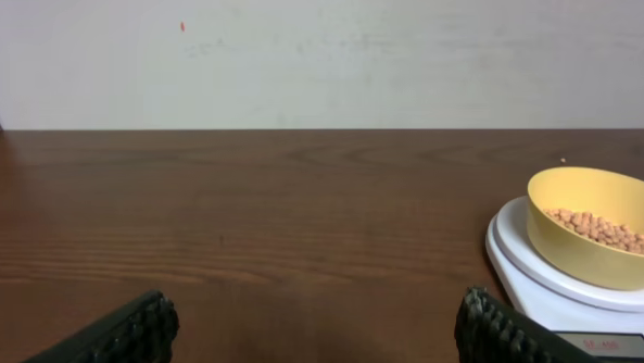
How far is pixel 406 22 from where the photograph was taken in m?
0.537

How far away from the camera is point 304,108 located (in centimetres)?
60.4

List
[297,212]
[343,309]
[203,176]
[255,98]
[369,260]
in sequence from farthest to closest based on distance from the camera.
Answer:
[255,98] → [203,176] → [297,212] → [369,260] → [343,309]

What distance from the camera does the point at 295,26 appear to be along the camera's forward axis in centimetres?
53.9

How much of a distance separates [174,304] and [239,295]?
5.4 centimetres

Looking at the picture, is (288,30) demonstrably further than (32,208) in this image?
Yes

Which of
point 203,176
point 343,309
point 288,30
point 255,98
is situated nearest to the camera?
point 343,309

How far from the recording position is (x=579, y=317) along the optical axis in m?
0.259

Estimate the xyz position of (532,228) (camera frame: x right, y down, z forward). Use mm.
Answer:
(174, 39, 290)

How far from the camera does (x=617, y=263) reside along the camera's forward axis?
242mm

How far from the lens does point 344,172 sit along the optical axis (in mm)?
491

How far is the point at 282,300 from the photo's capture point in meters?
0.300

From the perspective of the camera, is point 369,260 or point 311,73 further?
point 311,73

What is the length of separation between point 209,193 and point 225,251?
4.53 inches

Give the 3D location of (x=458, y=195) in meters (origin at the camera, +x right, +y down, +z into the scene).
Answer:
(0.172, 0.017, 0.443)

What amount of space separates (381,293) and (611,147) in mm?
511

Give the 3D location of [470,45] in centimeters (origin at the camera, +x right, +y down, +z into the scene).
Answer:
(23.3, -21.4, 55.5)

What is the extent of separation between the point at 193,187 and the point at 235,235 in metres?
0.120

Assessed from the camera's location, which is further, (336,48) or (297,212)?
(336,48)

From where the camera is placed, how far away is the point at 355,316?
0.287 metres

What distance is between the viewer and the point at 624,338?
0.247m

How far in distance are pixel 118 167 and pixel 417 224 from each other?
0.414m

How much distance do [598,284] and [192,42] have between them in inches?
22.82
